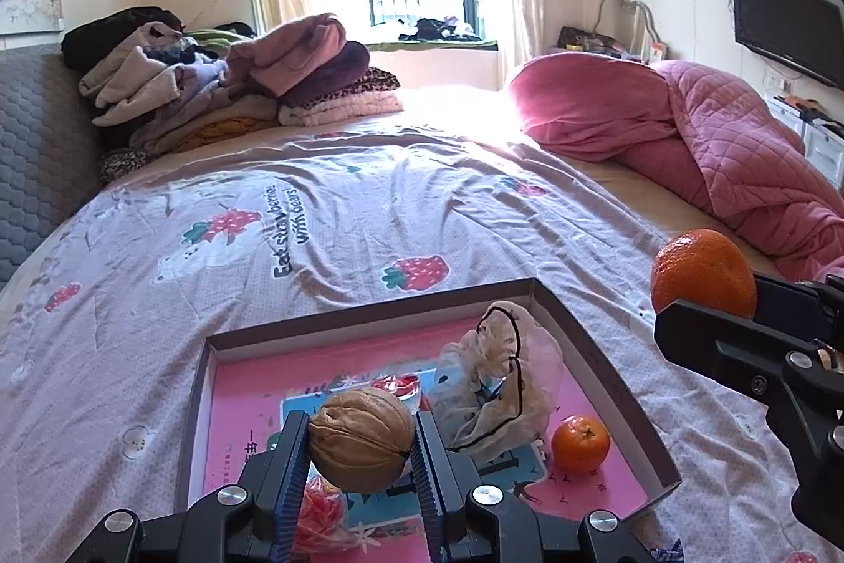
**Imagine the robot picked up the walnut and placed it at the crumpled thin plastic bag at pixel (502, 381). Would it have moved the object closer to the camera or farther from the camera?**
farther

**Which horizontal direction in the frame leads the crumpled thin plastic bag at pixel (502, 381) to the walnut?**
left

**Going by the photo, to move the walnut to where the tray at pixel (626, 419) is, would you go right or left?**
right

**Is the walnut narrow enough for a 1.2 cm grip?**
no

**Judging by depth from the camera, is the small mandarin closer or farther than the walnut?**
farther

